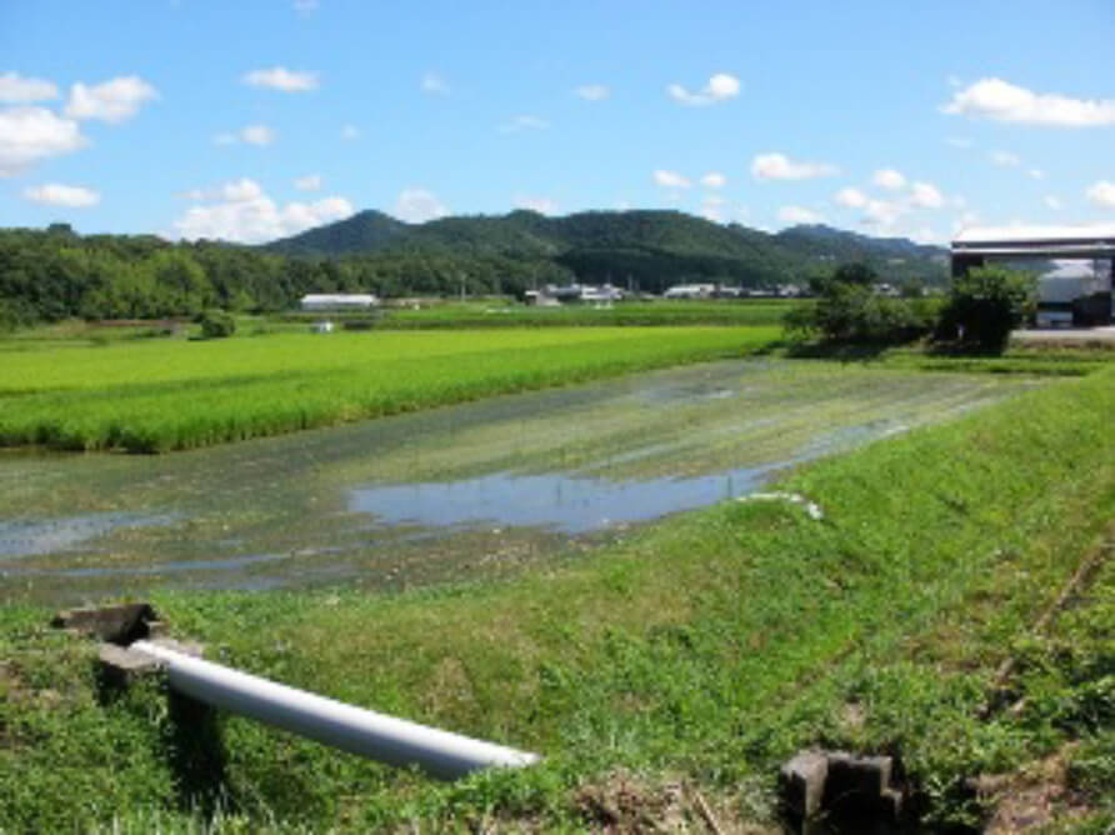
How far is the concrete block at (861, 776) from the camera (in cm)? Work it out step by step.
Opposite edges: (828, 776), (892, 776)
Actual size: about 31.0 cm
Size in the image = 892 - 828 = 64 px
Focal length: about 1070 px
Depth = focal length * actual size / size in the image = 1070 * 31.0 / 64 = 518.3 cm
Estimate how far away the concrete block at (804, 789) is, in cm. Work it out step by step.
Opposite edges: (803, 749), (803, 820)
Actual size: about 33.4 cm
Size in the image = 820 - 749 = 71 px
Depth = focal length * actual size / size in the image = 1070 * 33.4 / 71 = 503.4 cm
